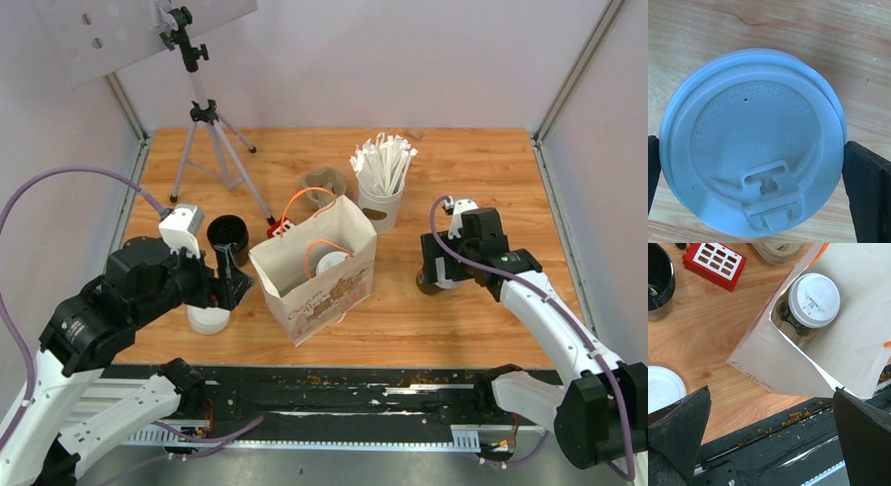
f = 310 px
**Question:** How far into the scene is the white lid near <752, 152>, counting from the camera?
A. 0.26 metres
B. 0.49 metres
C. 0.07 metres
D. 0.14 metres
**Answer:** D.

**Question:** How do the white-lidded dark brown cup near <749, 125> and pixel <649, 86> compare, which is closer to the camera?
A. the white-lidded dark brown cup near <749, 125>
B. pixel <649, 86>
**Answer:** A.

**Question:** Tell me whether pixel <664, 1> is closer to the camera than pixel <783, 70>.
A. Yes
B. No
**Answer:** B.

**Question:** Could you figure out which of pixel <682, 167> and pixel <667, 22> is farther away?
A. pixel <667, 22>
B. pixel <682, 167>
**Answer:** A.

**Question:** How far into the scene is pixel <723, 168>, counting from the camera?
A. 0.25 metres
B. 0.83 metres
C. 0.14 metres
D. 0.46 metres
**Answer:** C.

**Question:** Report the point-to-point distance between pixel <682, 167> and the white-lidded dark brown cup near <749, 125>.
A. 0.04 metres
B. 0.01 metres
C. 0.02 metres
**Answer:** A.

